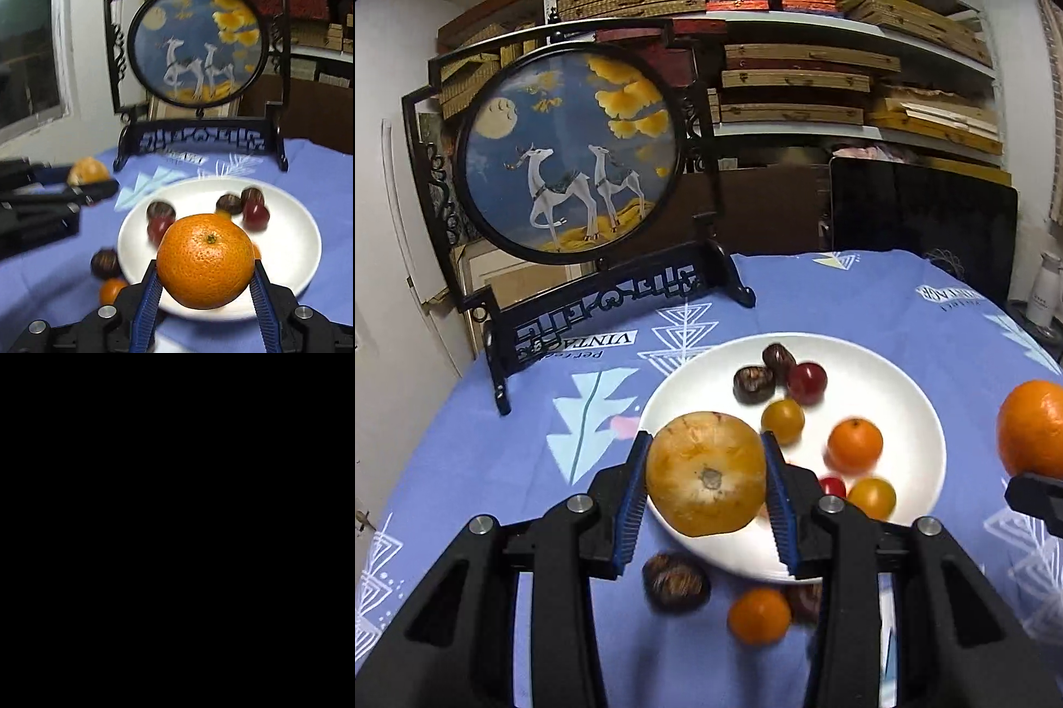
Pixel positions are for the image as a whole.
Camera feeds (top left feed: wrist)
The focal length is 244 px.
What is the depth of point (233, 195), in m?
0.36
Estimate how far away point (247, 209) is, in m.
0.32
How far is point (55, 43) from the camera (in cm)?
94.2
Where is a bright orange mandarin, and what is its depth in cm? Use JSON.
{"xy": [205, 261], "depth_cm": 9.5}
